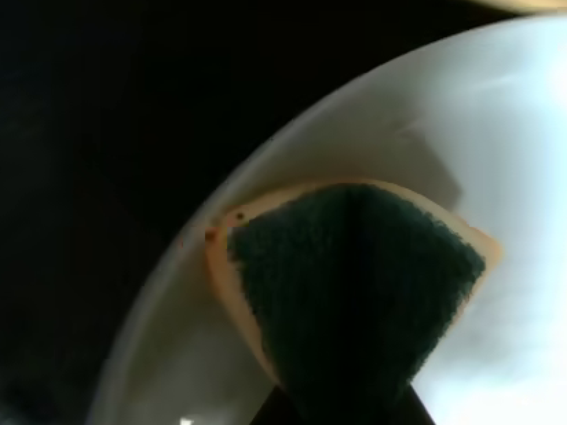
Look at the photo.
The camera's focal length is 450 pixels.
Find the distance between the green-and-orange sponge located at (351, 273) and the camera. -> 7.1 cm.
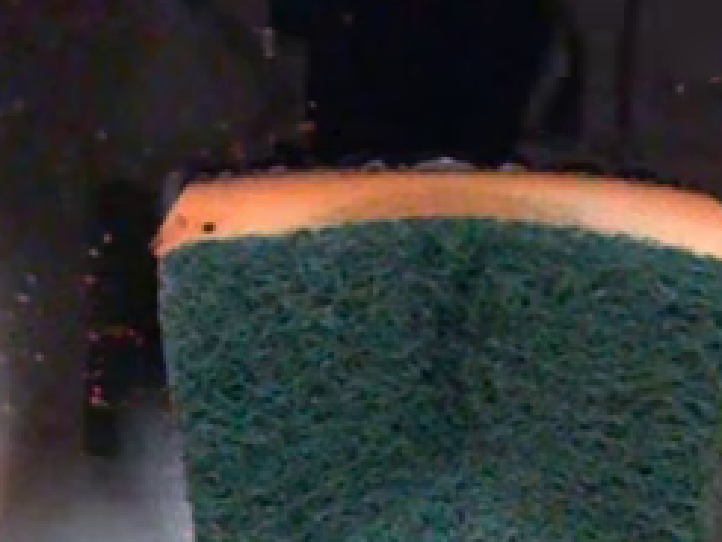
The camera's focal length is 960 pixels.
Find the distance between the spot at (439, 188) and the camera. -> 8.7 cm.
